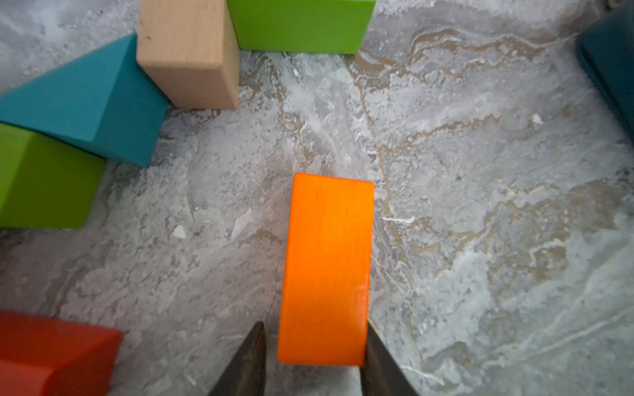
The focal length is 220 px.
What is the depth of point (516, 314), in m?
0.112
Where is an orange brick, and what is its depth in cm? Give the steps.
Location: (328, 267)
Endpoints: (284, 267), (370, 274)
Apparent size = √((370 - 284)² + (274 - 267)²) = 86 px
True size ≈ 3.0 cm
Depth = focal length × true size / apparent size = 220 × 3.0 / 86 = 7.7 cm
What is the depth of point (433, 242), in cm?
11.1
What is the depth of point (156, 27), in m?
0.077
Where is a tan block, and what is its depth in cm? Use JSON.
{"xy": [188, 51], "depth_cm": 7.7}
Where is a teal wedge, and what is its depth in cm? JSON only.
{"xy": [85, 100], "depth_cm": 7.2}
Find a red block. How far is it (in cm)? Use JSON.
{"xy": [51, 353], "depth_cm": 7.0}
